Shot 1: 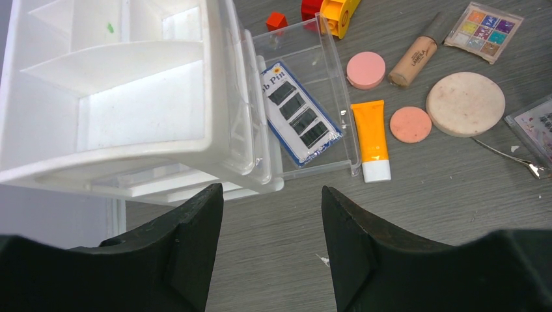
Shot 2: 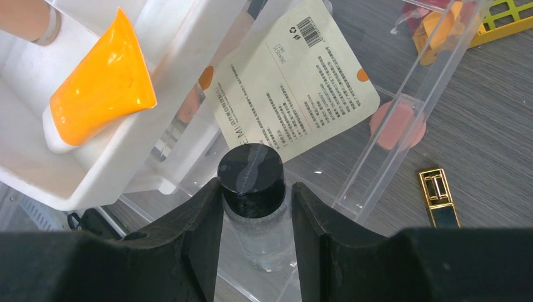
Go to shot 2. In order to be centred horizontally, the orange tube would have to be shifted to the right.
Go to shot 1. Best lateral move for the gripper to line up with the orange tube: right.
